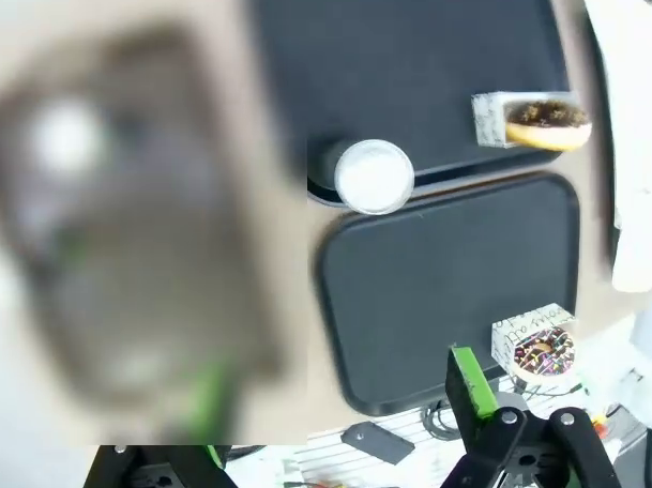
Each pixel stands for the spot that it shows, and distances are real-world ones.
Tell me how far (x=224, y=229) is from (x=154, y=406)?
0.250 meters

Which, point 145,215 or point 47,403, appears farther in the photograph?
point 47,403

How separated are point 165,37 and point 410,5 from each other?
239 mm

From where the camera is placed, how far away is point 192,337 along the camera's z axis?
1.325 feet

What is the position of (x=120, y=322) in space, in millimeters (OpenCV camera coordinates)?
(-230, 88, 387)

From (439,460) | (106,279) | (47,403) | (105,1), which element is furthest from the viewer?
(439,460)

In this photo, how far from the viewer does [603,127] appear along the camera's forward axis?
1.310 feet

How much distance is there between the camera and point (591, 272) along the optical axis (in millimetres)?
463

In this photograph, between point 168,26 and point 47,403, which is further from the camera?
point 47,403

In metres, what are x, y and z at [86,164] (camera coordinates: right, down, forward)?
(-0.240, -0.080, 0.332)

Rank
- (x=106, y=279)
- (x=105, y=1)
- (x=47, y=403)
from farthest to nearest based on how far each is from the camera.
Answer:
(x=47, y=403), (x=106, y=279), (x=105, y=1)

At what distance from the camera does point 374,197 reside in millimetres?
267

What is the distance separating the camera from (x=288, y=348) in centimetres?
42.4

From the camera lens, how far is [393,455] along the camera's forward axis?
68.1 centimetres

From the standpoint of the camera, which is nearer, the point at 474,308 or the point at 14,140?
the point at 14,140

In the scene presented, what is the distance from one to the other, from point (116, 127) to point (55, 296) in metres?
0.208

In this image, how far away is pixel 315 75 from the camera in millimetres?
341

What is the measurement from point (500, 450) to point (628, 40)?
20.38 inches

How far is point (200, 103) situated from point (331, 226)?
17.6 cm

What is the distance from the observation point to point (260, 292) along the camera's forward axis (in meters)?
0.399

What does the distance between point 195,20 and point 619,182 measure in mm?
506

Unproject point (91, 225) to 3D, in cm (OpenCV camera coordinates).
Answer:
(-24.2, -2.0, 35.1)

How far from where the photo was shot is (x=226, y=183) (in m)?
0.361
